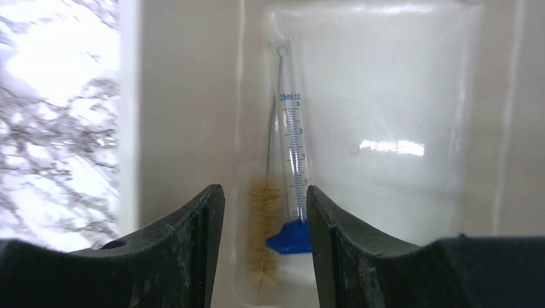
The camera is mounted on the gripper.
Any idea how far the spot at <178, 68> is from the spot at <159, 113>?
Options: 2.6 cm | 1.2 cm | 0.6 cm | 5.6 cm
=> 2.6 cm
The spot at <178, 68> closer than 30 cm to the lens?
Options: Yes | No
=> Yes
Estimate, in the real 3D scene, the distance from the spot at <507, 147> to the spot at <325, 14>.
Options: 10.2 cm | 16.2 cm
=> 16.2 cm
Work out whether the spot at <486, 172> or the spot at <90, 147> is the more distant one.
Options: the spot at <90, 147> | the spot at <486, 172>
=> the spot at <90, 147>
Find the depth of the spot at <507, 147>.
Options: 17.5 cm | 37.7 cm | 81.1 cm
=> 17.5 cm
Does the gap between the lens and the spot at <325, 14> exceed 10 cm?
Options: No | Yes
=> Yes
